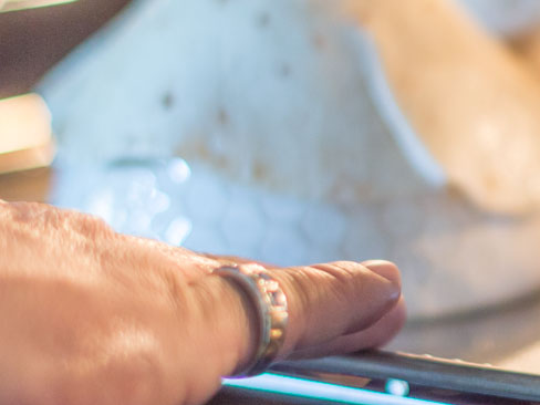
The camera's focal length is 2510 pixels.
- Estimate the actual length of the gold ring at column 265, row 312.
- ~0.9 in
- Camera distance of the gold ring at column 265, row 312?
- ~21.3 in
